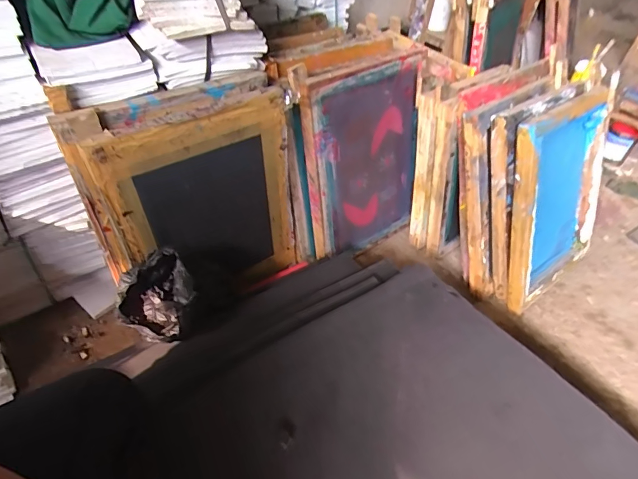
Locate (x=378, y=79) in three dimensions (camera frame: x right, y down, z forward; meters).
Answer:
(0.126, -0.342, 0.887)

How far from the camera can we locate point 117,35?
25.99 inches

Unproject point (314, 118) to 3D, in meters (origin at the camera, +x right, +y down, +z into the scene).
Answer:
(-0.008, -0.239, 0.823)

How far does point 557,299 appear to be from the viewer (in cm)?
102.5

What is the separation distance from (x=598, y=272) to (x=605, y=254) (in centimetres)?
8.2

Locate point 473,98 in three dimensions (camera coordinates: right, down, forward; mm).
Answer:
(314, -288, 848)

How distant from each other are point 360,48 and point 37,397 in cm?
86.0

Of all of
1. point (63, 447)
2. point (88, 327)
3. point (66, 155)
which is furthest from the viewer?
point (88, 327)

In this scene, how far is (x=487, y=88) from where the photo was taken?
2.860 feet

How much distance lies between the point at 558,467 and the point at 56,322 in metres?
0.94

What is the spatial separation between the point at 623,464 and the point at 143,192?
84.2 cm

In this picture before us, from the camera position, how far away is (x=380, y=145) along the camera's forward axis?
3.178ft

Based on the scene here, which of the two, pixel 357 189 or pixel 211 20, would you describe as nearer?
pixel 211 20

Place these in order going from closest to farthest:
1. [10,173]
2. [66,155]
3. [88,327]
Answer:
[66,155] < [10,173] < [88,327]

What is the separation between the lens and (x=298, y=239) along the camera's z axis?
38.58 inches

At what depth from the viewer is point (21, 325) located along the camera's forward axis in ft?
2.83

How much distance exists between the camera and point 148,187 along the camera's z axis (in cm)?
68.0

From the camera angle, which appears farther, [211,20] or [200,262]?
[200,262]

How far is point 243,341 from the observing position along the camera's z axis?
727mm

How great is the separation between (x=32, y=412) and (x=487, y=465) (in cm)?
61.7

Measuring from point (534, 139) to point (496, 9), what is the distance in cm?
73.3

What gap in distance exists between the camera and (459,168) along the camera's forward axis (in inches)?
36.39

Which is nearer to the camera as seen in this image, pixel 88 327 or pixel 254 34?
pixel 254 34
